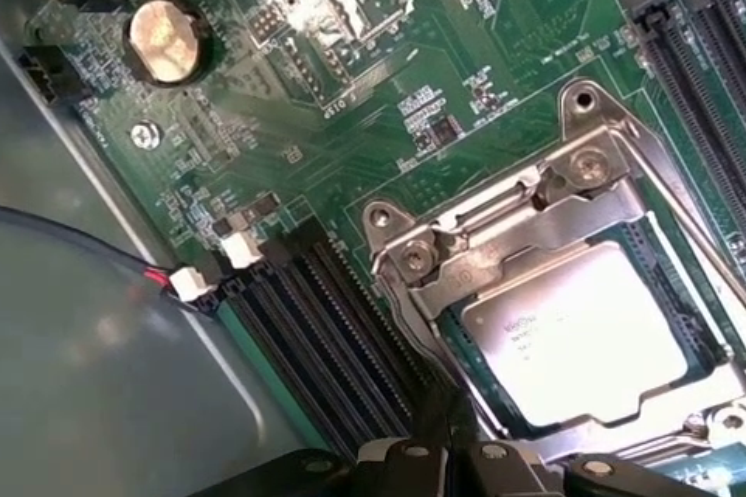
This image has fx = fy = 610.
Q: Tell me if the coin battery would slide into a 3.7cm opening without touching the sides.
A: yes
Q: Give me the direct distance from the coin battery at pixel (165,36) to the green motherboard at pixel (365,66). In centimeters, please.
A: I'd say 5.2cm.
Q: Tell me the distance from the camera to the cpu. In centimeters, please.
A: It's 14.4cm away.
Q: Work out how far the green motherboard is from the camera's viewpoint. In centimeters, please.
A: Estimated at 14.6cm.
